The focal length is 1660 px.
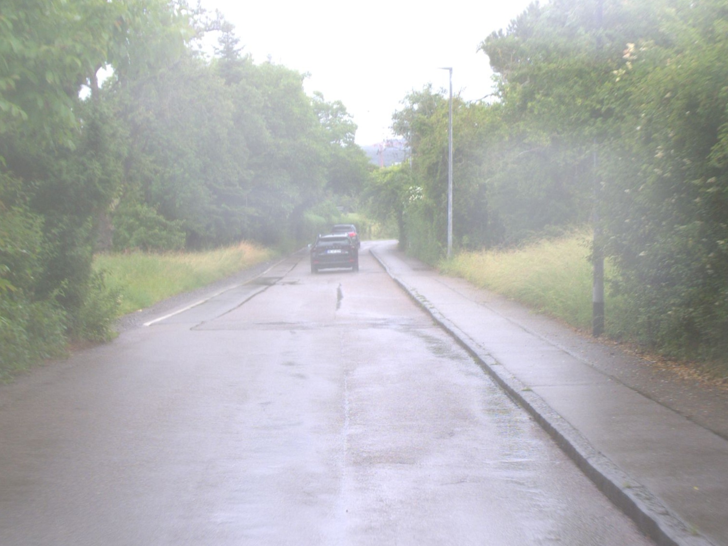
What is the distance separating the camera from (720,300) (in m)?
15.4

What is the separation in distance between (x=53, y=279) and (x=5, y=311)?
14.0 feet

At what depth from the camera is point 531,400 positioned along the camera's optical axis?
47.3 feet

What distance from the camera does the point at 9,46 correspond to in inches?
578

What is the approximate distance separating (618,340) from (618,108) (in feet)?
13.3

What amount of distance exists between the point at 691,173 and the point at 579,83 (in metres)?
3.61

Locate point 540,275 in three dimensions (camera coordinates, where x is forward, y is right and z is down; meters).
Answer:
(27.11, 2.88, 0.04)

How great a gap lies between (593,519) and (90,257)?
496 inches

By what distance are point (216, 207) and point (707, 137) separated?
62.1 m

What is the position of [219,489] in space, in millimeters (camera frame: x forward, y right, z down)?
(9967, -871, 1290)

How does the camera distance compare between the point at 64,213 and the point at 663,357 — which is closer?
the point at 663,357

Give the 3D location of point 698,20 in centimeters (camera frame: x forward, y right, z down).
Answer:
(1598, 323, -242)

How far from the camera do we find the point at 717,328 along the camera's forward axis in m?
15.3

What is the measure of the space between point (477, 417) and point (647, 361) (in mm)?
4198

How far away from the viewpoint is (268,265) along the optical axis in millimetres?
73068

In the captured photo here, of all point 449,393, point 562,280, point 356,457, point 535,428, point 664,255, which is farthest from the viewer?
point 562,280

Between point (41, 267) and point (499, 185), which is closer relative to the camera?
point (41, 267)

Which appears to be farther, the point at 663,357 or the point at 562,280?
the point at 562,280

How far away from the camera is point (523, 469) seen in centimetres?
1078

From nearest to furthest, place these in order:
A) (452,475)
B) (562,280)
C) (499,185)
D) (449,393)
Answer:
(452,475)
(449,393)
(562,280)
(499,185)

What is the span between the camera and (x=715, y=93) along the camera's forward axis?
12961mm

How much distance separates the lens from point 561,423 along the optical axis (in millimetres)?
12501

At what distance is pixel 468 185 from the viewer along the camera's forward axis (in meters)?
58.0
